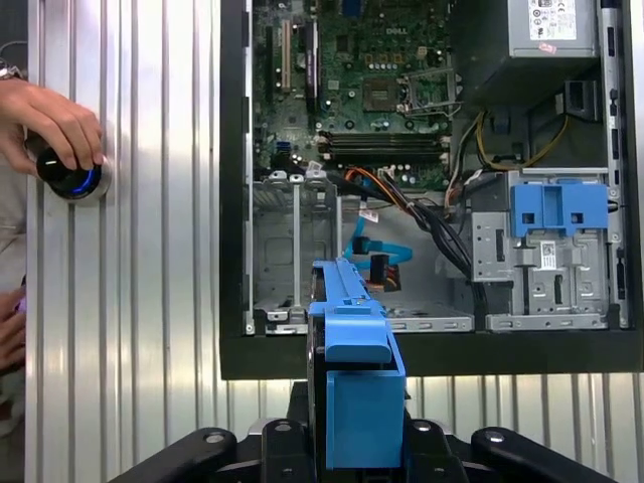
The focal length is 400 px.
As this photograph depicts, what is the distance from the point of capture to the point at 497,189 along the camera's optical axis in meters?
0.372

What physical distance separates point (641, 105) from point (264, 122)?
14.97 inches

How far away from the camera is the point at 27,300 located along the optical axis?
500 mm

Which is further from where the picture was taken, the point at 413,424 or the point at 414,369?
the point at 414,369

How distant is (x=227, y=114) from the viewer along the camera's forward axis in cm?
33.5

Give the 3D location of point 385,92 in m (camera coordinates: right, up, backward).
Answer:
(0.083, 0.193, -0.498)

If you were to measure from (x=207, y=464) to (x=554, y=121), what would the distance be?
49.8 cm

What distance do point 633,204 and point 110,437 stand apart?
2.034ft

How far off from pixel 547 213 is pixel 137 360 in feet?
1.607

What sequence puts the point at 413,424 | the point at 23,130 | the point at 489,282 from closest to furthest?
the point at 413,424, the point at 489,282, the point at 23,130

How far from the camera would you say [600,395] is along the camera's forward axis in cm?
50.5

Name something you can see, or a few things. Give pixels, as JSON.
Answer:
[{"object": "vacant silver drive cage", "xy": [292, 236]}]

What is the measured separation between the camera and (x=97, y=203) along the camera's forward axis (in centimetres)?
50.6

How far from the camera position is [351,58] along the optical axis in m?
0.500

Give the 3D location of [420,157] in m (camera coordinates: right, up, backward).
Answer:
(0.120, 0.105, -0.475)

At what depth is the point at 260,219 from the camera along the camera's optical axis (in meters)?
0.505

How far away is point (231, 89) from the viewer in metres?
0.337

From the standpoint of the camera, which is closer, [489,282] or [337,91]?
[489,282]
